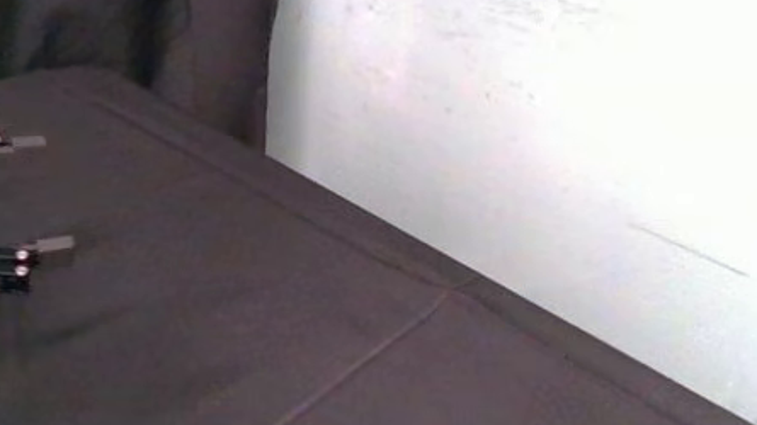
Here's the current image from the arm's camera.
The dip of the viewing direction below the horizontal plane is 32°.
